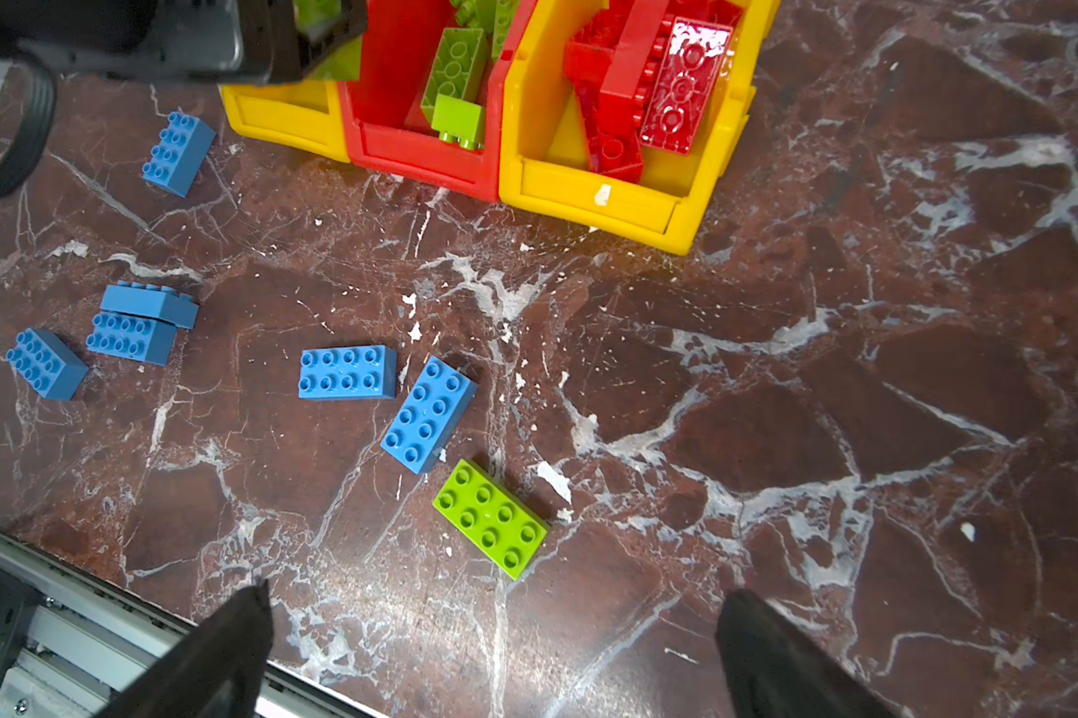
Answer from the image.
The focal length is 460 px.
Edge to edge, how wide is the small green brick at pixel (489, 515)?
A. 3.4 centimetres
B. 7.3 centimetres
A.
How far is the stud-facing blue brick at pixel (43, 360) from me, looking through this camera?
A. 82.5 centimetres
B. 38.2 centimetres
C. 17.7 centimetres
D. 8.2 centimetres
B.
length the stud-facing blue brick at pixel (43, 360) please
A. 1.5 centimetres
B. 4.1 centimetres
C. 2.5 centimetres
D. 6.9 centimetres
D.
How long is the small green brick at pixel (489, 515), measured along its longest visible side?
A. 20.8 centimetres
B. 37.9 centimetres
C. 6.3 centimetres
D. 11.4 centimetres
C.
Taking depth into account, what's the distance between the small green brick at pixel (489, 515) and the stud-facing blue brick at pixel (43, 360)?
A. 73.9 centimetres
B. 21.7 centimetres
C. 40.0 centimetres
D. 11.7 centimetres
C.
